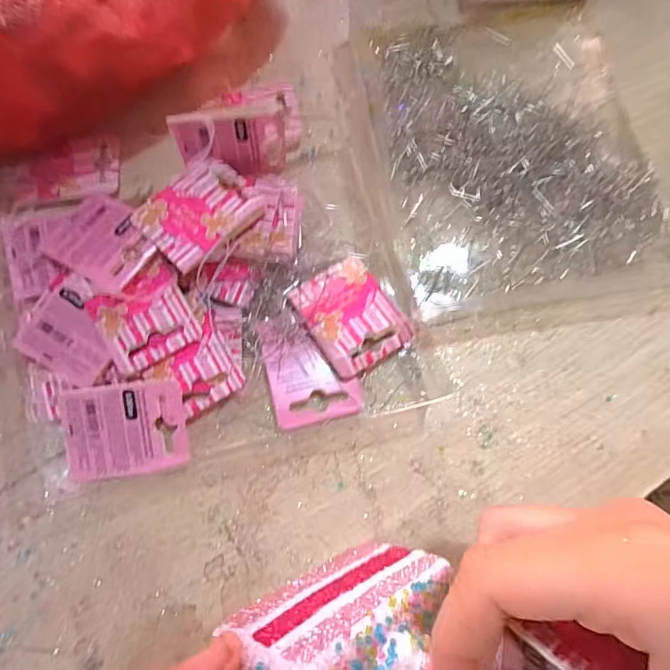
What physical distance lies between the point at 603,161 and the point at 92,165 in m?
0.304

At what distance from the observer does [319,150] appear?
0.276 metres

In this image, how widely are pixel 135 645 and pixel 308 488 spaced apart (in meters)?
0.105

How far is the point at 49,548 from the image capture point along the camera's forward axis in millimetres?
220

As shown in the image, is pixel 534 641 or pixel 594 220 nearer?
pixel 534 641

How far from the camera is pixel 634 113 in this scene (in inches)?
11.11

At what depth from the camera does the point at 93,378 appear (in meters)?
0.229

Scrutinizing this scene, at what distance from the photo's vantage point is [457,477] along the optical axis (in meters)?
0.228

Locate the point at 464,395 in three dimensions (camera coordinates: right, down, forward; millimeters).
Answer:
(68, 32, 237)

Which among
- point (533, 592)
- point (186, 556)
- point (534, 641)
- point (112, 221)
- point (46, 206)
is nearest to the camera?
point (533, 592)

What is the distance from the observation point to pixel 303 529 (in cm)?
22.2

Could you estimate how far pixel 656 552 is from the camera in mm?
111

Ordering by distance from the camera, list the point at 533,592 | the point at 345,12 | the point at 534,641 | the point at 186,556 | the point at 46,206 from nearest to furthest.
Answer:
1. the point at 533,592
2. the point at 534,641
3. the point at 186,556
4. the point at 46,206
5. the point at 345,12

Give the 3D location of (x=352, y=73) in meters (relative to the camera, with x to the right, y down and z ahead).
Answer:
(0.011, -0.167, 0.289)

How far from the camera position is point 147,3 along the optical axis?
22.9 centimetres

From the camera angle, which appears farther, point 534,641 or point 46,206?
point 46,206

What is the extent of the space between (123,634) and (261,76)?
32.0cm

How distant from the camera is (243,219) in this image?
23.4 cm

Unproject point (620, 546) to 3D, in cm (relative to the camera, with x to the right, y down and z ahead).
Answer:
(7.3, 5.4, 11.5)

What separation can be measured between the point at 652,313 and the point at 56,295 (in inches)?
12.59

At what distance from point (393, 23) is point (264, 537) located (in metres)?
0.316

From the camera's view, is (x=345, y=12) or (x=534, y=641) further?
(x=345, y=12)

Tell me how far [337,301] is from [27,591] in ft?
0.674
